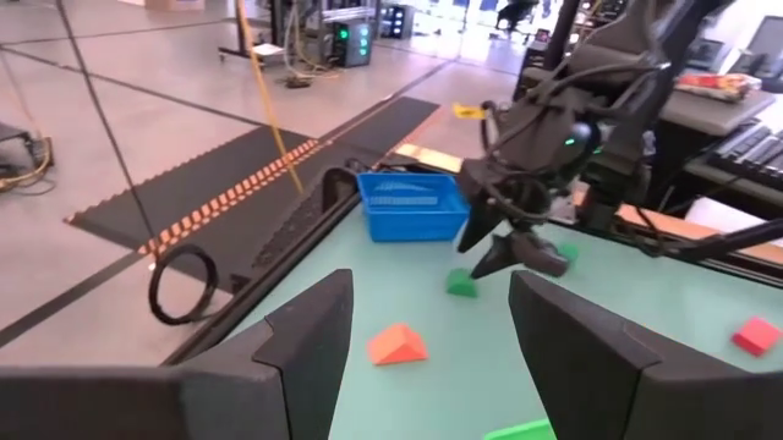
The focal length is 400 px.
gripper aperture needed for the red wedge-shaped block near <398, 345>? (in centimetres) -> 3.7
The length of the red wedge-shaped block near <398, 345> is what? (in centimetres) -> 5.8
